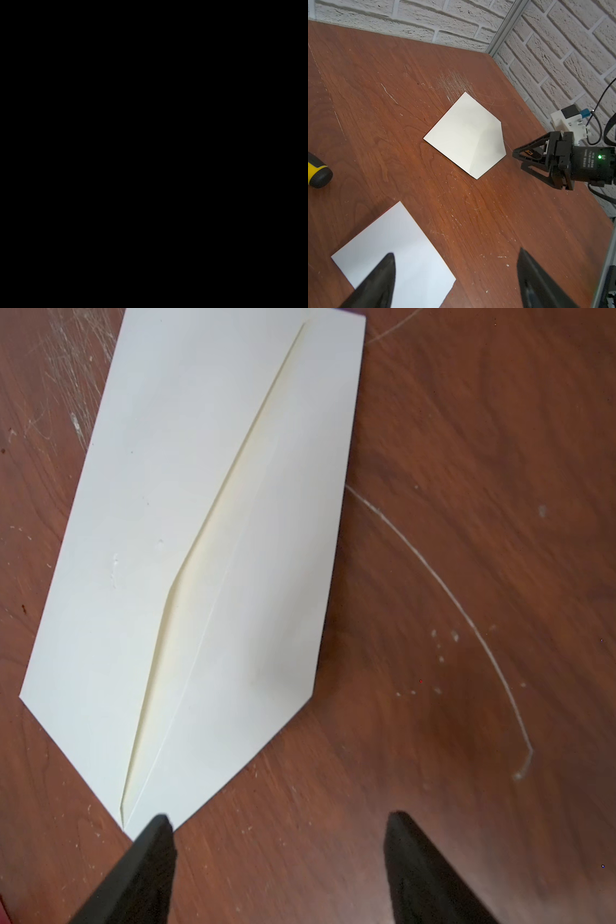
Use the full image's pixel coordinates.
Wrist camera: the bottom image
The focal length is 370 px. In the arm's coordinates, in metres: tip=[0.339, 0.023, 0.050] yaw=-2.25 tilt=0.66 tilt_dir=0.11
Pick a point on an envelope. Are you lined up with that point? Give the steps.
Envelope: at (208, 534)
Where the gripper would land, going straight down: (330, 774)
Error right in the image ~ -0.052 m
Error up in the image ~ 0.085 m
Image right, in the arm's axes = (cos(yaw), sin(yaw)) = (cos(-2.25), sin(-2.25)) = (-0.628, -0.778)
Image up, in the arm's axes = (-sin(yaw), cos(yaw)) = (0.778, -0.628)
Move = error right * image right + error up * image up = -0.052 * (-0.628, -0.778) + 0.085 * (0.778, -0.628) = (0.099, -0.013) m
Goal = tip + move = (0.339, 0.023) + (0.099, -0.013) = (0.438, 0.010) m
Length of the move = sqrt(0.099**2 + (-0.013)**2) = 0.100 m
Lined up (within 0.02 m)? 0.100 >= 0.02, so no
